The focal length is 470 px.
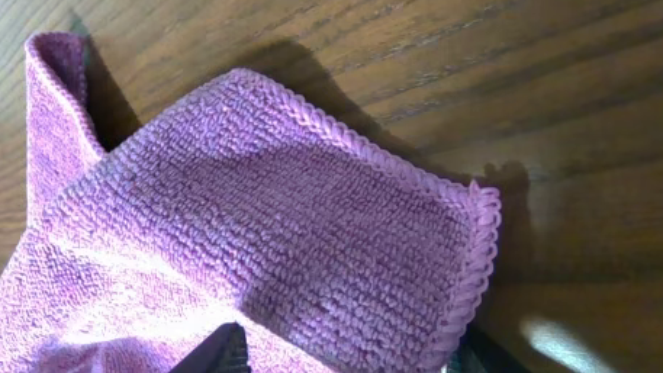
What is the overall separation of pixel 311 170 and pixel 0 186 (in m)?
0.246

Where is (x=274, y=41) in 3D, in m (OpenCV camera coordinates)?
(-0.013, -0.035, 0.113)

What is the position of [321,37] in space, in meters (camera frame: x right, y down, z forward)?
(-0.002, -0.033, 0.103)

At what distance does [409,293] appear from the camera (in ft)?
0.269

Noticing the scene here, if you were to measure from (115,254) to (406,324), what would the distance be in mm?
68

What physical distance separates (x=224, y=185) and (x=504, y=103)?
58 millimetres

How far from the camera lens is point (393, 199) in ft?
0.300

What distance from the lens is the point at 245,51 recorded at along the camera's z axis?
120 mm

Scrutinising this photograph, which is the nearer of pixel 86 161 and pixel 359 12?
pixel 359 12

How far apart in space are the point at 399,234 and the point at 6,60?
227 millimetres

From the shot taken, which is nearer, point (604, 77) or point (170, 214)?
point (604, 77)

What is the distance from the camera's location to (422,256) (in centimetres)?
8.5

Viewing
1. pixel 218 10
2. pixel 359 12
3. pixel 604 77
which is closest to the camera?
pixel 604 77

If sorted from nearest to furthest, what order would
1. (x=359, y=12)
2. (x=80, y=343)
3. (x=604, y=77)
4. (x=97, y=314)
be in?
(x=604, y=77), (x=359, y=12), (x=97, y=314), (x=80, y=343)

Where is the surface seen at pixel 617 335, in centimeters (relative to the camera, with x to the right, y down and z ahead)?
(4.7, 2.5, 7.6)

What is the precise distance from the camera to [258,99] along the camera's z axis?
0.342ft

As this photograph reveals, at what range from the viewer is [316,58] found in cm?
10.5

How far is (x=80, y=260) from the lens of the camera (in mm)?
126

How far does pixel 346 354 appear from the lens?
8.3cm

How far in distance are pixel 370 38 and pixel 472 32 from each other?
22 millimetres

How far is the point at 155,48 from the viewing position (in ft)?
0.475

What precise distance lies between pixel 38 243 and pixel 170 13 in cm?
7.3

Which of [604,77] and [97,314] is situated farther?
[97,314]
